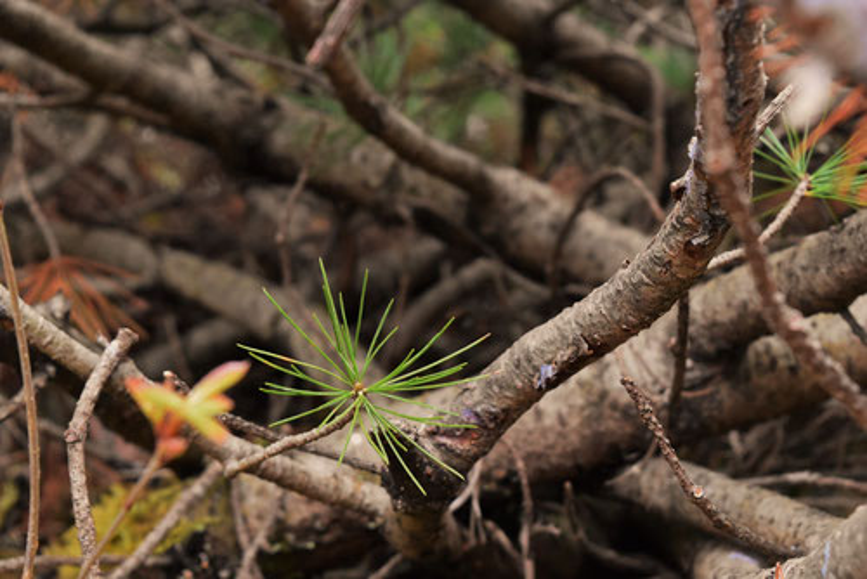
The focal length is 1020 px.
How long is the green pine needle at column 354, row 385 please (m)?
0.078 meters

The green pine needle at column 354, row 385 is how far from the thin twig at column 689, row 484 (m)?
0.102 meters

